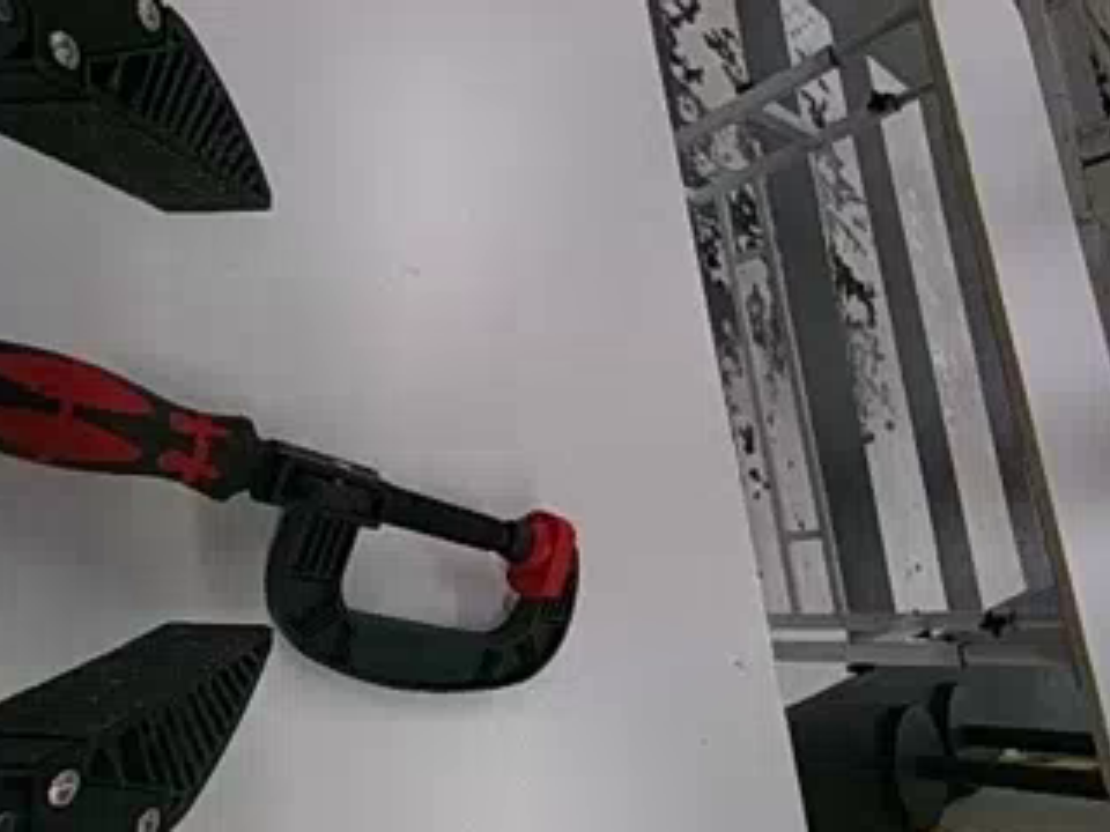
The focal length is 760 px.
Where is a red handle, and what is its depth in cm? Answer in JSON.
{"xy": [12, 396], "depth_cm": 16.0}
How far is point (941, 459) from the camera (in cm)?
269.9
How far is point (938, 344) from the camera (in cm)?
292.9
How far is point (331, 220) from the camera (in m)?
0.268
